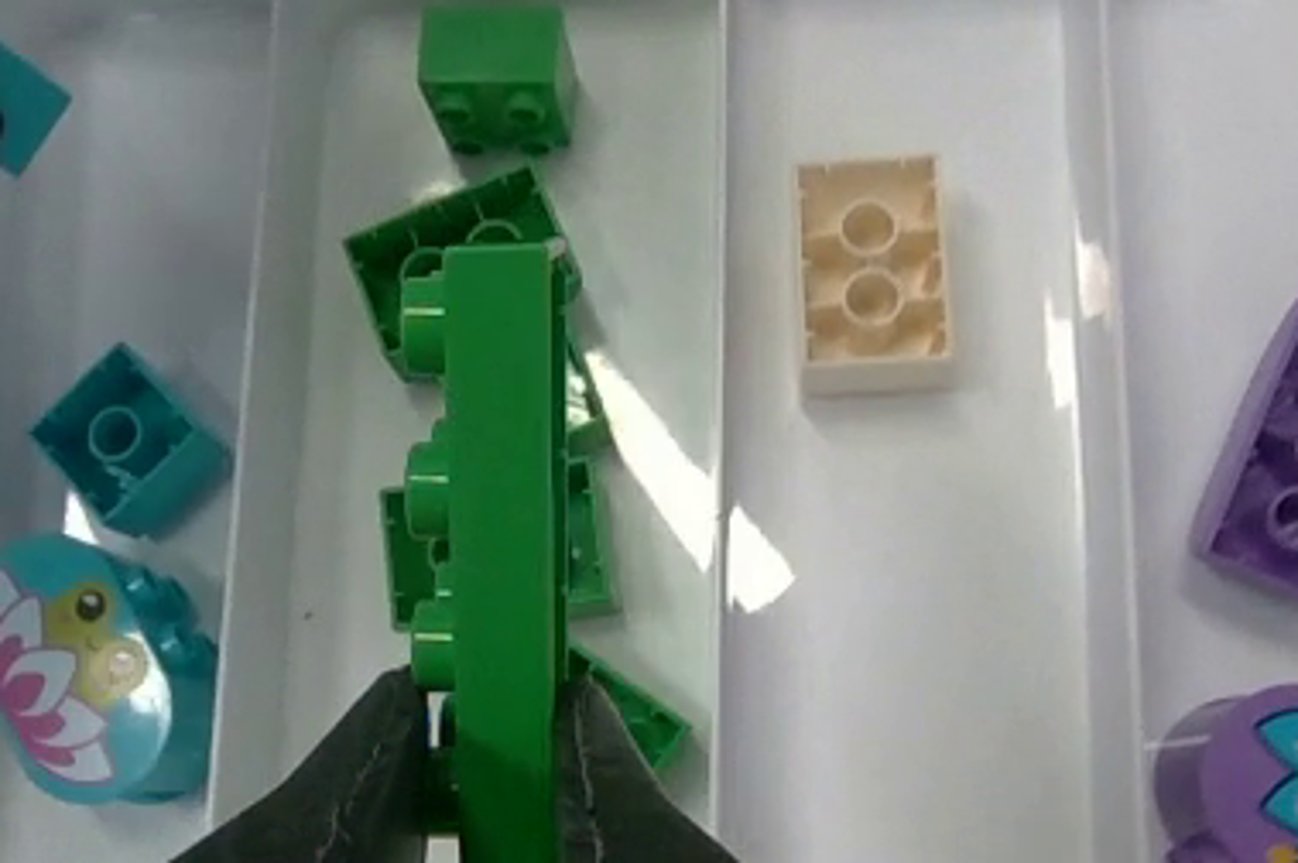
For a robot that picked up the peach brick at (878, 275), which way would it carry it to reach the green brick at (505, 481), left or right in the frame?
Left
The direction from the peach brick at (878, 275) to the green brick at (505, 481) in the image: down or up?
Down
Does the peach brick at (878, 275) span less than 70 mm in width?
Yes
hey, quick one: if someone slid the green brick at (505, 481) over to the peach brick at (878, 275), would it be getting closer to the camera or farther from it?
Farther
